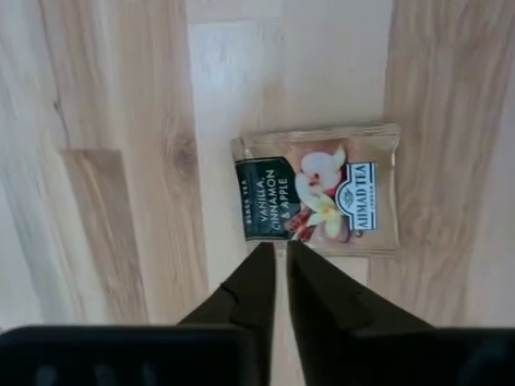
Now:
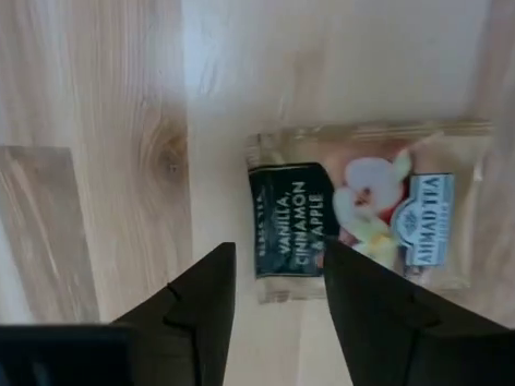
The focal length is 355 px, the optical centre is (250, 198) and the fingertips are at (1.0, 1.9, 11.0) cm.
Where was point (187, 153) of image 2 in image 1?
[196, 151]
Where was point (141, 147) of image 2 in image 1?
[166, 147]
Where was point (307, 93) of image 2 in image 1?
[272, 108]
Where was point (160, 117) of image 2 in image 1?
[178, 126]
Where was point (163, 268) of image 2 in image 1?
[183, 232]
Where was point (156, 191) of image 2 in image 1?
[177, 178]
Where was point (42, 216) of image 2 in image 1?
[102, 197]
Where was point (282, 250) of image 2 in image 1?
[262, 219]
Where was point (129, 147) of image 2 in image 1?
[159, 147]
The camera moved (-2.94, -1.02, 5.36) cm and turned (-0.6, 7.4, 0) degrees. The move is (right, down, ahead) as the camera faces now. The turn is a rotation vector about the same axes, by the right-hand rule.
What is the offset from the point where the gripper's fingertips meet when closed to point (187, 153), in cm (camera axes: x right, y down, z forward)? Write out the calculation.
Same point in image 1: (196, 151)
Lens distortion: small
Corrected for the turn = (196, 151) rotated by (0.6, -7.4, 0) degrees = (148, 146)
Shift in x = 148 - 187 = -39 px
Pixels from centre = 148 - 250 = -102 px
Depth = (focal length * move right - pixels from centre * move ahead) / shift = (355 * (-2.94) - (-102) * 5.36) / (-39) = (-1043.7 - (-546.72)) / (-39) = -496.98 / (-39) = 12.7 cm
Right of the camera = (x - centre x) * depth / focal length = (187 - 250) * 12.7 / 355 = -2.3 cm
Down from the camera = (y - centre y) * depth / focal length = (153 - 198) * 12.7 / 355 = -1.6 cm
Offset = (right, down, depth) - fingertips = (-2.3, -1.6, 12.7) - (1.0, 1.9, 11.0) = (-3.3, -3.5, 1.7) cm
Between the fingers? no
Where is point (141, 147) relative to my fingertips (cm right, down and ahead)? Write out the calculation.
Same point in image 1: (166, 147)
Lens distortion: small
Corrected for the turn = (166, 147) rotated by (0.6, -7.4, 0) degrees = (116, 141)
Shift in x = 116 - 141 = -25 px
Pixels from centre = 116 - 250 = -134 px
Depth = (focal length * move right - pixels from centre * move ahead) / shift = (355 * (-2.94) - (-134) * 5.36) / (-25) = (-1043.7 - (-718.24)) / (-25) = -325.46 / (-25) = 13.0 cm
Right of the camera = (x - centre x) * depth / focal length = (141 - 250) * 13.0 / 355 = -4.0 cm
Down from the camera = (y - centre y) * depth / focal length = (147 - 198) * 13.0 / 355 = -1.9 cm
Offset = (right, down, depth) - fingertips = (-4.0, -1.9, 13.0) - (1.0, 1.9, 11.0) = (-5.0, -3.8, 2.0) cm
Between the fingers? no
